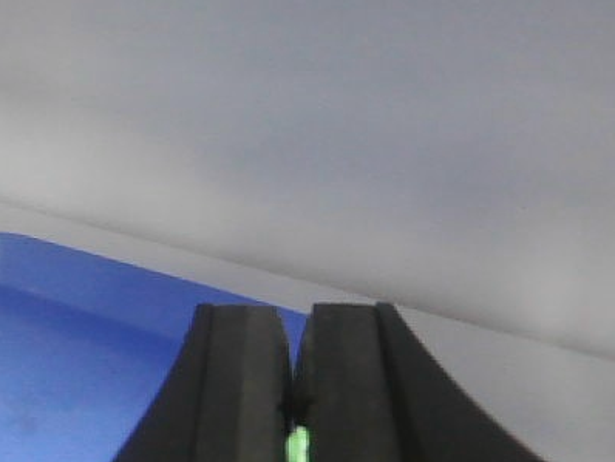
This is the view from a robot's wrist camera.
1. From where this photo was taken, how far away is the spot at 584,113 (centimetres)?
50.7 centimetres
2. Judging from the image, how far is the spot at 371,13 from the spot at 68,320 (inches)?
11.7 inches
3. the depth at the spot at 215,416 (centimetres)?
9.4 centimetres
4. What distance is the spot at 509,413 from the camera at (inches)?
17.5 inches
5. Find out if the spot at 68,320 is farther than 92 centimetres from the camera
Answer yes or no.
no
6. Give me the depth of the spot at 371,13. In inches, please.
21.6 inches
